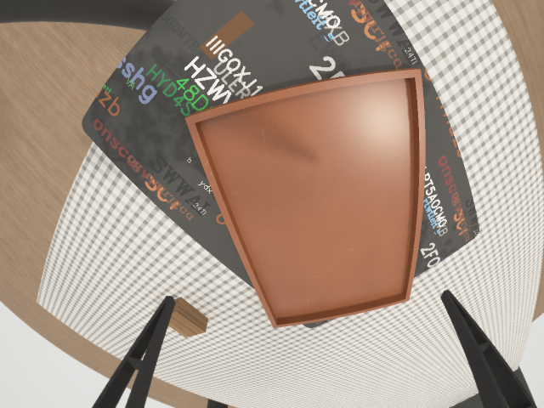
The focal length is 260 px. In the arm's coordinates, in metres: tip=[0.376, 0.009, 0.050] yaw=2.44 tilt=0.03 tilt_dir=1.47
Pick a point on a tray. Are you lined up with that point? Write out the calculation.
Tray: pixel (321, 190)
Spot straight below the gripper: (298, 185)
Error right in the picture ≈ 0.016 m
Error up in the picture ≈ -0.005 m
Picture right, in the arm's axes = (cos(yaw), sin(yaw)) = (cos(2.44), sin(2.44)) = (-0.764, 0.645)
Picture up, in the arm's axes = (-sin(yaw), cos(yaw)) = (-0.645, -0.764)
Move = error right · picture right + error up · picture up = 0.016 · (-0.764, 0.645) + (-0.005) · (-0.645, -0.764) = (-0.009, 0.014) m
New position = tip + move = (0.376, 0.009) + (-0.009, 0.014) = (0.367, 0.023) m
Distance to move = √((-0.009)² + 0.014²) = 0.017 m
Lined up (within 0.02 m)? 0.017 < 0.02, so yes
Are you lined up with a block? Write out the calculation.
Block: pixel (187, 319)
Spot straight below the gripper: (298, 185)
Error right in the picture ≈ -0.107 m
Error up in the picture ≈ -0.144 m
Picture right, in the arm's axes = (cos(yaw), sin(yaw)) = (cos(2.44), sin(2.44)) = (-0.764, 0.645)
Picture up, in the arm's axes = (-sin(yaw), cos(yaw)) = (-0.645, -0.764)
Move = error right · picture right + error up · picture up = -0.107 · (-0.764, 0.645) + (-0.144) · (-0.645, -0.764) = (0.175, 0.041) m
New position = tip + move = (0.376, 0.009) + (0.175, 0.041) = (0.551, 0.050) m
Distance to move = √(0.175² + 0.041²) = 0.180 m
Lined up (within 0.02 m)? 0.180 ≥ 0.02, so no
